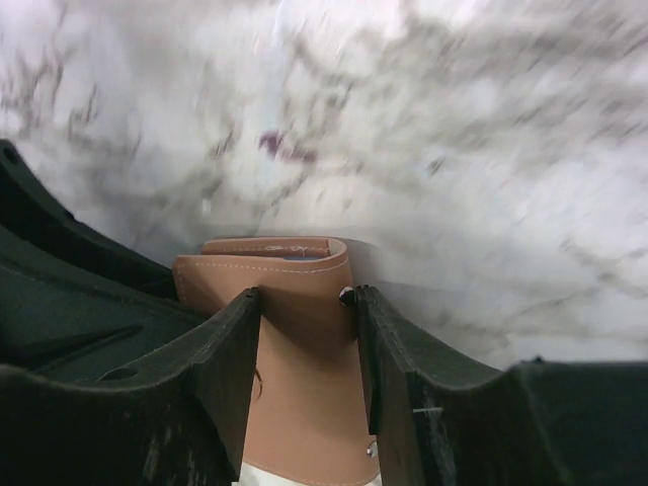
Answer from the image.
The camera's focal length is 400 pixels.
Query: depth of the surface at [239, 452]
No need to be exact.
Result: approximately 11 cm
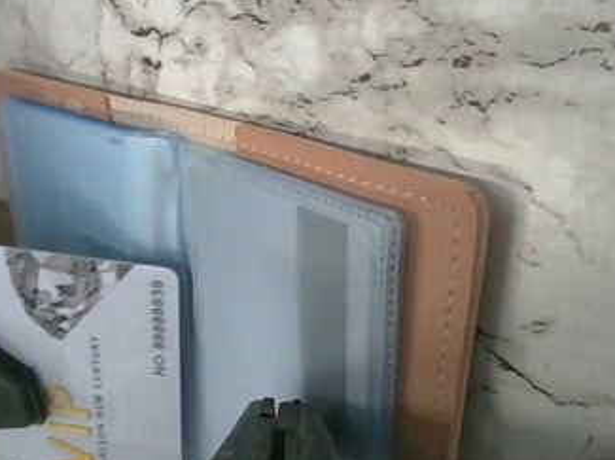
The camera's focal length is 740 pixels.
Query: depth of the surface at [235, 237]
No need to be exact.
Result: approximately 16 cm
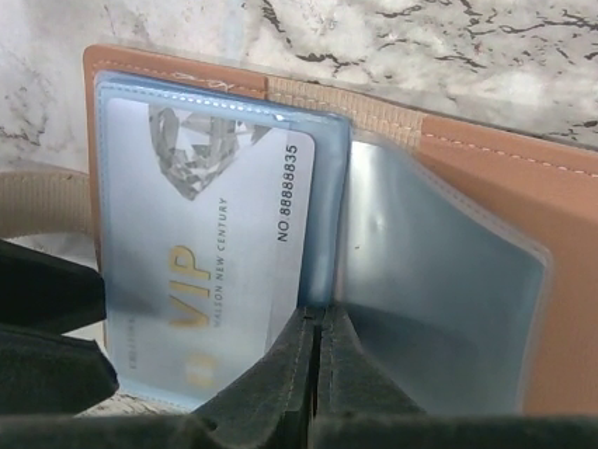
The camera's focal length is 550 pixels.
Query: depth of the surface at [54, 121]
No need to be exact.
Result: approximately 18 cm
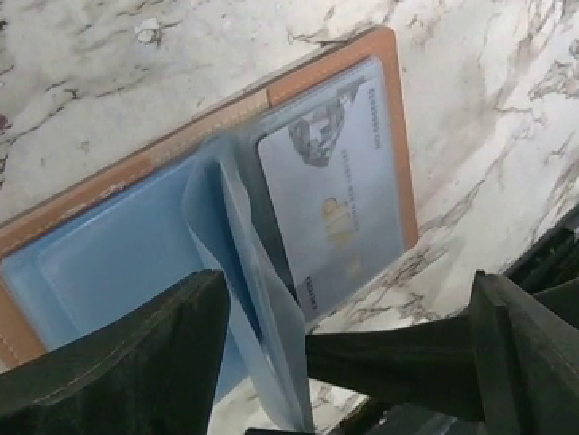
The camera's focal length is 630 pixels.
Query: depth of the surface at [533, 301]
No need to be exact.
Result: approximately 12 cm
